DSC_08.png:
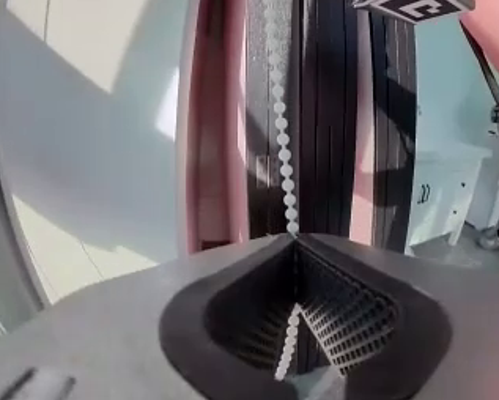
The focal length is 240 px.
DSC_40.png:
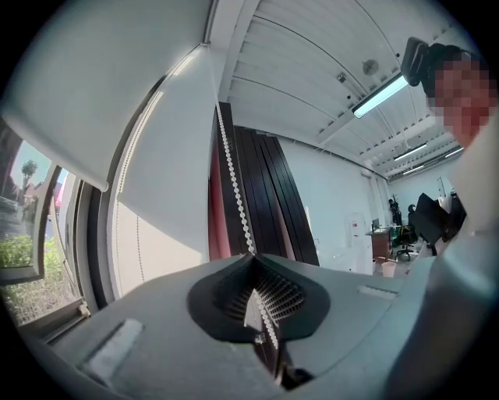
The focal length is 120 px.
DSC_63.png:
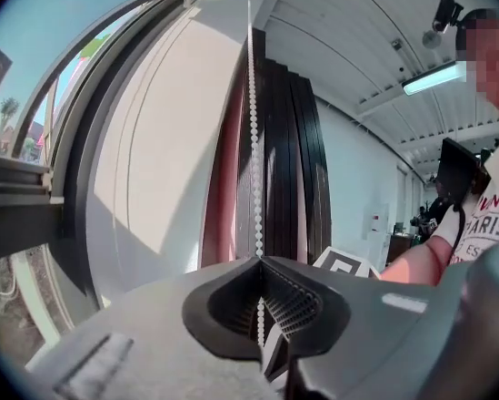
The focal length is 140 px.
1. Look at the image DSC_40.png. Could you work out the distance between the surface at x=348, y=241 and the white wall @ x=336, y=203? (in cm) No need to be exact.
74cm or so.
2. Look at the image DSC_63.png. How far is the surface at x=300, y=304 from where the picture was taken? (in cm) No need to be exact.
Approximately 7cm.
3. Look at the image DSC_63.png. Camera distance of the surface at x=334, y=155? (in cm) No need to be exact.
That's 167cm.
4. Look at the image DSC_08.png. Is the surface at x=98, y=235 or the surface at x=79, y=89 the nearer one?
The closer one is the surface at x=79, y=89.
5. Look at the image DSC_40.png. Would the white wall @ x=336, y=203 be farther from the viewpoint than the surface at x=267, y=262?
Yes
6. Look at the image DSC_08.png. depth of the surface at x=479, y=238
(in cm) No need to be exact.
About 154cm.
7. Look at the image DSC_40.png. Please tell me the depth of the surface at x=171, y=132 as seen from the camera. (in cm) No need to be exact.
Roughly 27cm.
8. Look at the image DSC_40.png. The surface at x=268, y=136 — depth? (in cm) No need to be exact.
60cm.
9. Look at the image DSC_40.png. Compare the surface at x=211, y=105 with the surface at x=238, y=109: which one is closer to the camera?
That would be the surface at x=211, y=105.
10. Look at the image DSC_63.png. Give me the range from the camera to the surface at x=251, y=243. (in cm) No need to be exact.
Around 32cm.
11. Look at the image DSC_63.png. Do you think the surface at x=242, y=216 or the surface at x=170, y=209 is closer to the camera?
Going with the surface at x=170, y=209.
